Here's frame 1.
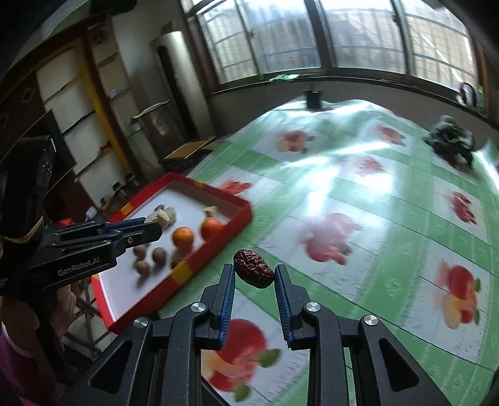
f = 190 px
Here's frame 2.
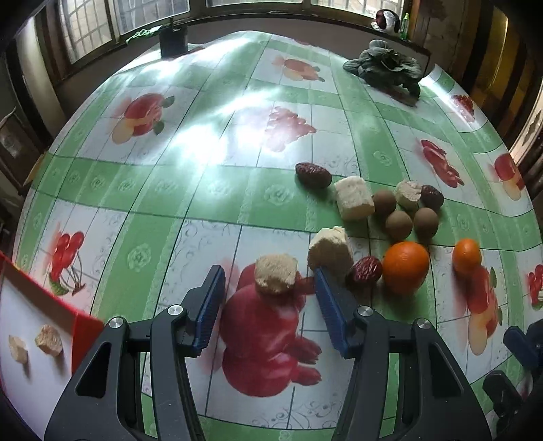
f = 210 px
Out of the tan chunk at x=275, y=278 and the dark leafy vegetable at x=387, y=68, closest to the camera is the tan chunk.
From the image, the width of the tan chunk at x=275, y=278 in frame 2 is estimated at 0.025 metres.
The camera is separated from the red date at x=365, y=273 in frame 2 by 0.117 metres.
